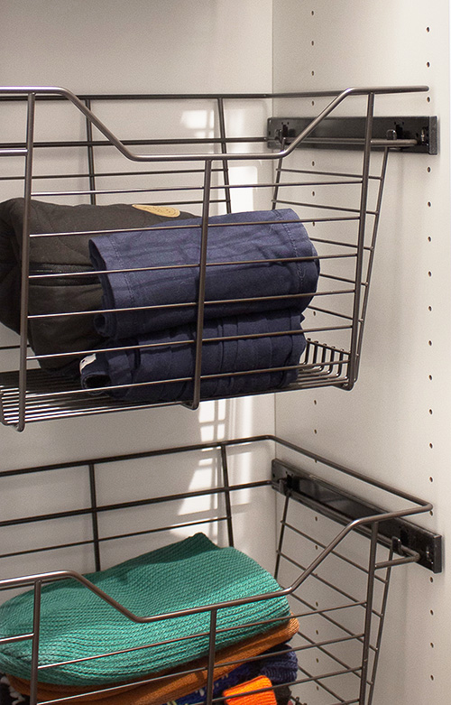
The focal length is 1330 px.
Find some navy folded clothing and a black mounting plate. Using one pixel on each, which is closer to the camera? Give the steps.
Navy folded clothing: at (219, 275), depth ≈ 155.7 cm
Black mounting plate: at (356, 510), depth ≈ 185.5 cm
Compare the depths: 155.7 < 185.5
Closer: navy folded clothing
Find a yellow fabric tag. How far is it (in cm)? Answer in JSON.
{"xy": [160, 210], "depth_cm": 171.3}
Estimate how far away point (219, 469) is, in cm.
206.1
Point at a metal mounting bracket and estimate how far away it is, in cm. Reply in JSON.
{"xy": [355, 134], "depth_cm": 178.6}
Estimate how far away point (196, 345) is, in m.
1.554
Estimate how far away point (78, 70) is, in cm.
187.7
